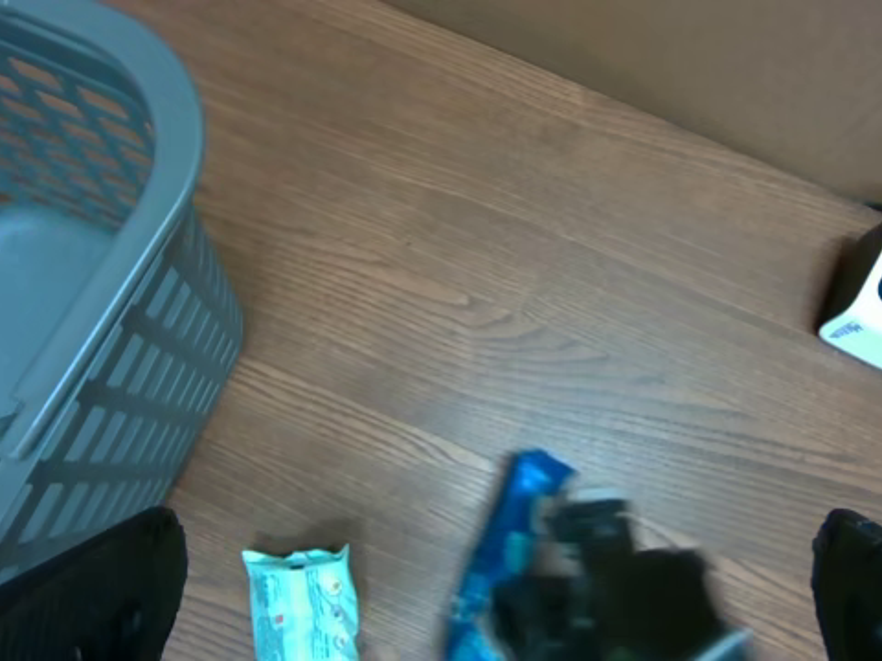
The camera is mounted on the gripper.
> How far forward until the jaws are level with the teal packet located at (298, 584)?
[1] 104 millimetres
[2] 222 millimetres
[2] 222 millimetres
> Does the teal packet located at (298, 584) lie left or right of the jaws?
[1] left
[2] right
[1] left
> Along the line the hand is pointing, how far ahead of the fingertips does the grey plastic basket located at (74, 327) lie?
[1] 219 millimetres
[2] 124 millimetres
[2] 124 millimetres
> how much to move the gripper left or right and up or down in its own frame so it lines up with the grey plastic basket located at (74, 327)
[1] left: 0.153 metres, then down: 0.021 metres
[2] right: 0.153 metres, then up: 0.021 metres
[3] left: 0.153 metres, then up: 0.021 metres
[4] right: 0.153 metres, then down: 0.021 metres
[1] left: 0.153 metres, then down: 0.021 metres
